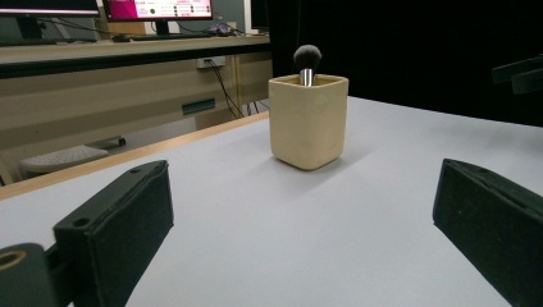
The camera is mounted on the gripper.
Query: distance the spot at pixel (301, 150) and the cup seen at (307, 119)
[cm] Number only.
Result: 4.1
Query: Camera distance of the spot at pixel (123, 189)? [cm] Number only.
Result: 7.2
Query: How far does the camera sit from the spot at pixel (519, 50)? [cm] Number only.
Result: 72.9
